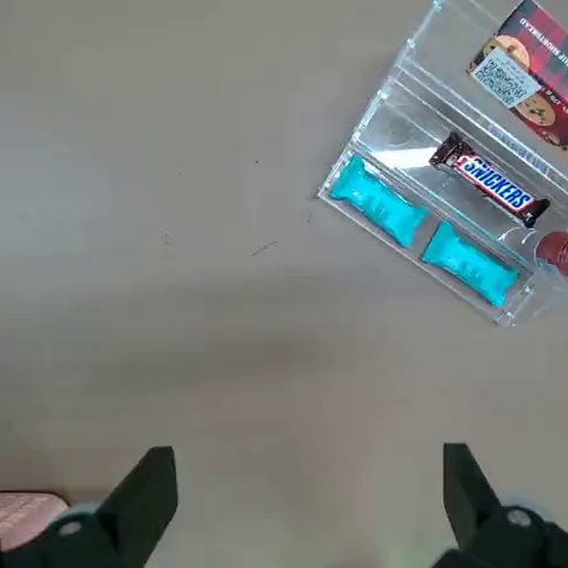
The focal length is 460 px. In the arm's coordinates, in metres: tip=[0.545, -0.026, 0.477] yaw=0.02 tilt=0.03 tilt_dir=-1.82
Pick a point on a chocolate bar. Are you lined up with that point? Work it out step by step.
Chocolate bar: pixel (457, 156)
Going straight down, the gripper lands at: (336, 275)
Error right in the picture ≈ 0.136 m
Error up in the picture ≈ 0.143 m
Picture right, in the arm's axes = (cos(yaw), sin(yaw)) = (cos(0.02), sin(0.02)) = (1.000, 0.020)
Picture up, in the arm's axes = (-sin(yaw), cos(yaw)) = (-0.020, 1.000)
Move = error right × picture right + error up × picture up = 0.136 × (1.000, 0.020) + 0.143 × (-0.020, 1.000) = (0.133, 0.146) m
Target = tip + move = (0.545, -0.026) + (0.133, 0.146) = (0.678, 0.120) m
Distance to move = √(0.133² + 0.146²) = 0.197 m
Lined up (within 0.02 m)? 0.197 ≥ 0.02, so no
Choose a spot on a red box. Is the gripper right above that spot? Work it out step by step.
Red box: pixel (539, 71)
Going straight down, the gripper lands at: (336, 275)
Error right in the picture ≈ 0.165 m
Error up in the picture ≈ 0.191 m
Picture right, in the arm's axes = (cos(yaw), sin(yaw)) = (cos(0.02), sin(0.02)) = (1.000, 0.020)
Picture up, in the arm's axes = (-sin(yaw), cos(yaw)) = (-0.020, 1.000)
Move = error right × picture right + error up × picture up = 0.165 × (1.000, 0.020) + 0.191 × (-0.020, 1.000) = (0.161, 0.194) m
Target = tip + move = (0.545, -0.026) + (0.161, 0.194) = (0.706, 0.168) m
Distance to move = √(0.161² + 0.194²) = 0.252 m
Lined up (within 0.02 m)? 0.252 ≥ 0.02, so no
